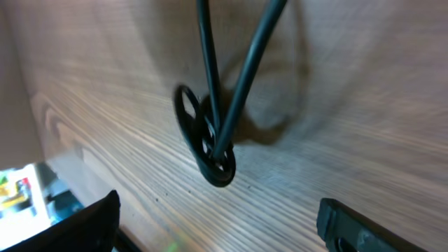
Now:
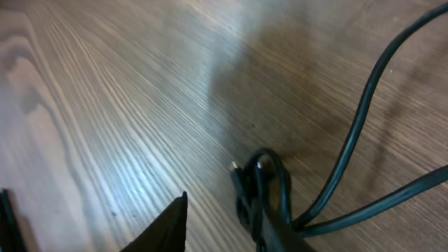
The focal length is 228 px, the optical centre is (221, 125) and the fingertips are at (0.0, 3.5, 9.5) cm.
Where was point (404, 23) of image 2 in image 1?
out of view
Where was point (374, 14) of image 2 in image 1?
out of view
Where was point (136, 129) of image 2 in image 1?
[130, 129]
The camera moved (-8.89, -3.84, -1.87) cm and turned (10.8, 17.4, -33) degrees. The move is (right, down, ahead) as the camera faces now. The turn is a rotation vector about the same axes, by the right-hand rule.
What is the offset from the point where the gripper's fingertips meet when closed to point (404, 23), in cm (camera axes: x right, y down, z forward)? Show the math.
Match in image 1: out of view, so can't triangulate
Depth ≈ 17.2 cm
Right of the camera ≈ 14.0 cm
Down from the camera ≈ -7.8 cm
Offset = (right, down, depth) - fingertips = (14.0, -7.8, 17.2) - (0.0, 3.5, 9.5) = (14.0, -11.3, 7.7) cm
Is that point where the fingertips would close? no
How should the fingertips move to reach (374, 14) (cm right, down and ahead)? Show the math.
Match in image 1: out of view, so can't triangulate
Depth ≈ 18.3 cm
Right of the camera ≈ 12.4 cm
Down from the camera ≈ -9.1 cm
Offset = (right, down, depth) - fingertips = (12.4, -9.1, 18.3) - (0.0, 3.5, 9.5) = (12.4, -12.6, 8.8) cm
Is that point where the fingertips would close? no
